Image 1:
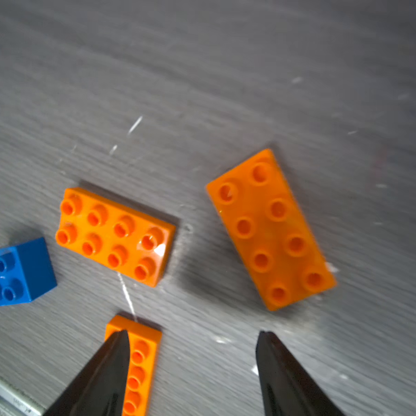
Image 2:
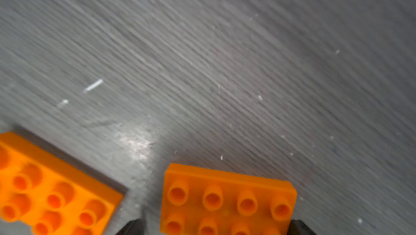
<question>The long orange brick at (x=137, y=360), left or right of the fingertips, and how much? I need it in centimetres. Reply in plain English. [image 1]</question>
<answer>Relative to the jaws, the side-to-side position of the long orange brick at (x=137, y=360) is 3.5cm left.</answer>
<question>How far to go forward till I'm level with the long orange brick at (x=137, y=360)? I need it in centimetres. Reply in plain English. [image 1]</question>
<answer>Looking down the gripper's axis, the fingertips are behind the long orange brick at (x=137, y=360) by 1.7cm.</answer>
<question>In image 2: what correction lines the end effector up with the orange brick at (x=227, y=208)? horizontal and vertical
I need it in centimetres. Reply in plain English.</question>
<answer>The planar move that aligns the end effector with the orange brick at (x=227, y=208) is 0.2cm right and 1.9cm up.</answer>
